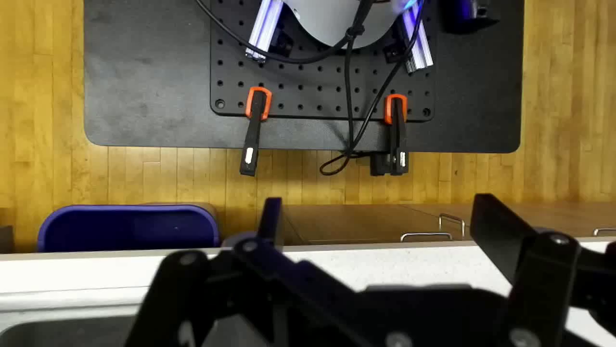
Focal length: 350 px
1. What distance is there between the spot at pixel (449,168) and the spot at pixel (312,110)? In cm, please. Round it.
I get 120 centimeters.
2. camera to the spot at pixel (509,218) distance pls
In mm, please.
Approximately 131 millimeters.
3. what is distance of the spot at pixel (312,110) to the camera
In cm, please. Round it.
The depth is 47 centimeters.
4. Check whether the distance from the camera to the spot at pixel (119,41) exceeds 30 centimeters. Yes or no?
yes
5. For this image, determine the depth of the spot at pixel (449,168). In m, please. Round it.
1.51 meters, roughly.
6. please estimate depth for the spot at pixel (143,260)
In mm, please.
474 millimeters from the camera.
